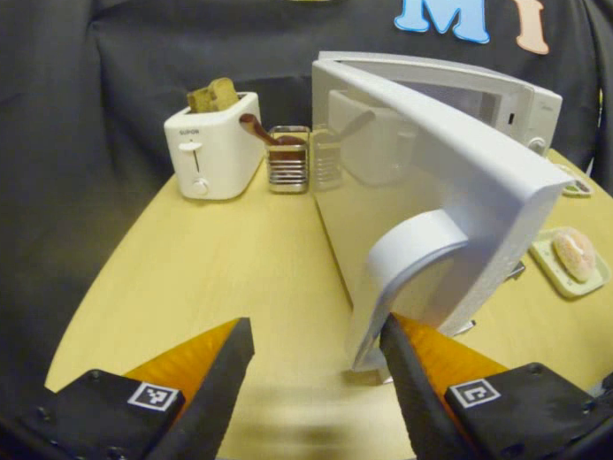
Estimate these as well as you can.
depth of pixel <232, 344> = 12.0 cm.
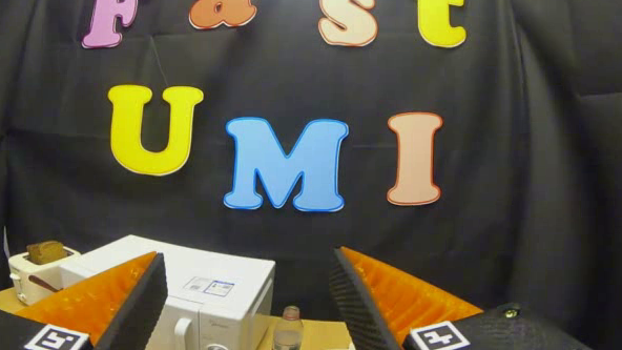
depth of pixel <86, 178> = 96.3 cm.
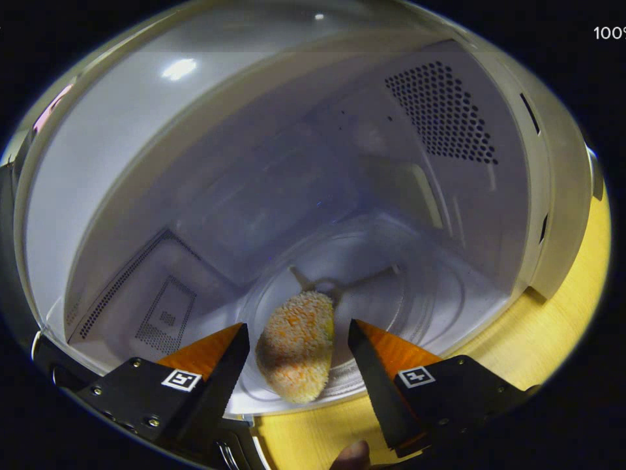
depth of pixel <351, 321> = 13.9 cm.
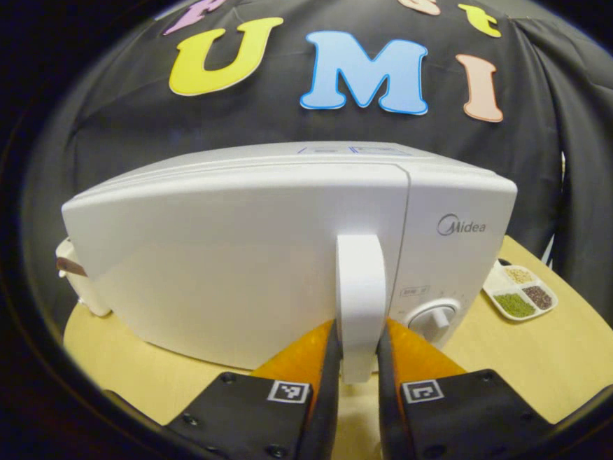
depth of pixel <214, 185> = 10.1 cm.
